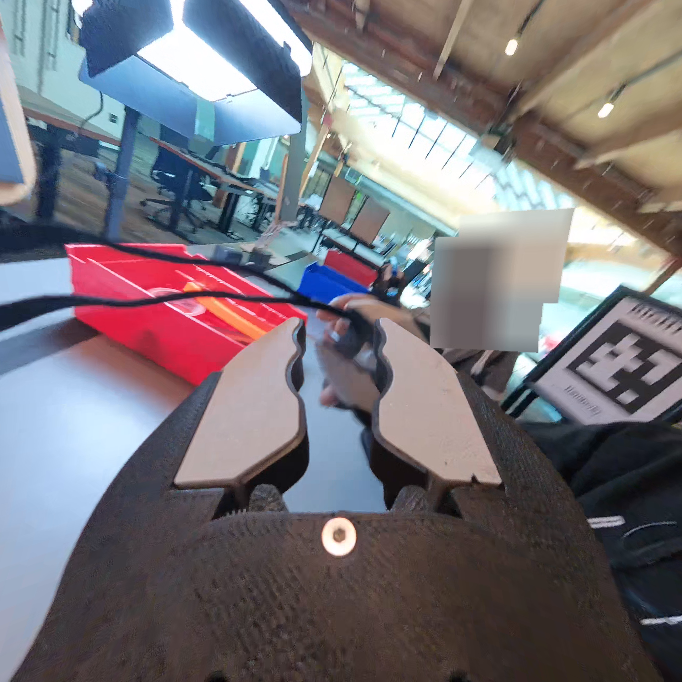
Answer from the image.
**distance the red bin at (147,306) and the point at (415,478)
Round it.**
40 centimeters

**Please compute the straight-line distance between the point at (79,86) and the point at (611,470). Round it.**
642 centimeters

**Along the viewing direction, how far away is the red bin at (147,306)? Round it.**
36 centimeters

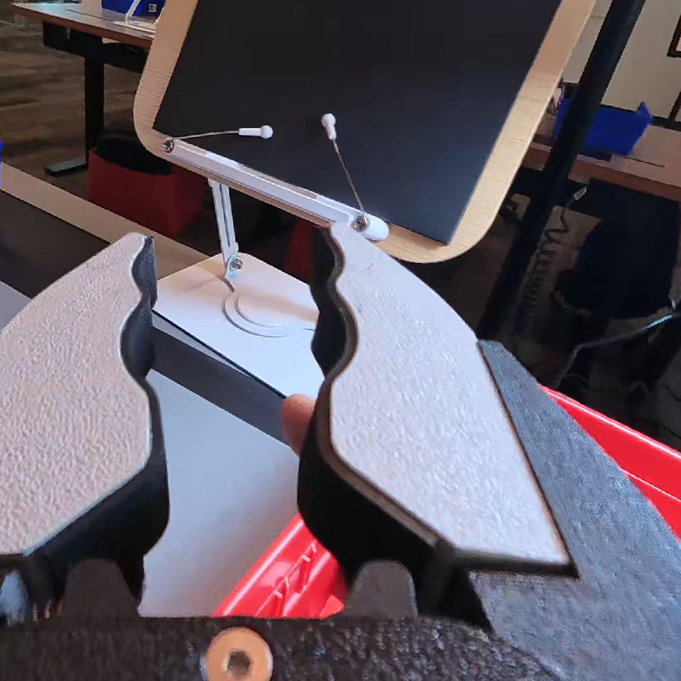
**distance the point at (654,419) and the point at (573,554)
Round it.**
200 centimeters

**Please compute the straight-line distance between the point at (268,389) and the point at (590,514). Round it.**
42 centimeters

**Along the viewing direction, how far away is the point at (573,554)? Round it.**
7 centimeters

